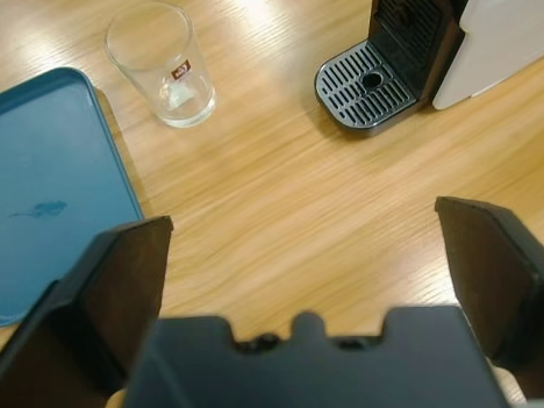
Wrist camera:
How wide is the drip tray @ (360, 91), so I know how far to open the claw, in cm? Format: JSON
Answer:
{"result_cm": 7.3}
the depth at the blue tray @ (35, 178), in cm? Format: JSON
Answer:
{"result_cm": 34.3}
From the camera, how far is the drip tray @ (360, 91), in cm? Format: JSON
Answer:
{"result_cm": 32.8}
